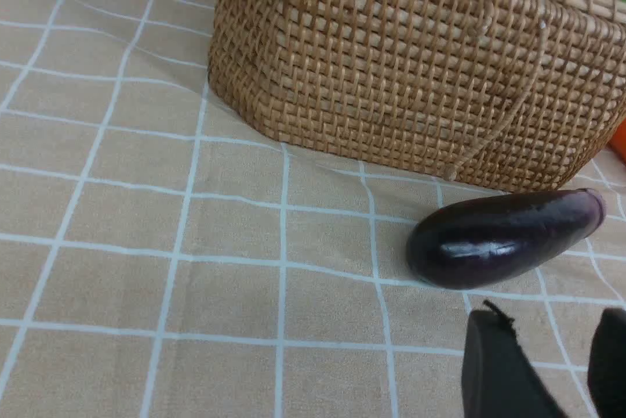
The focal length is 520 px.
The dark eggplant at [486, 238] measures 4.4cm across.
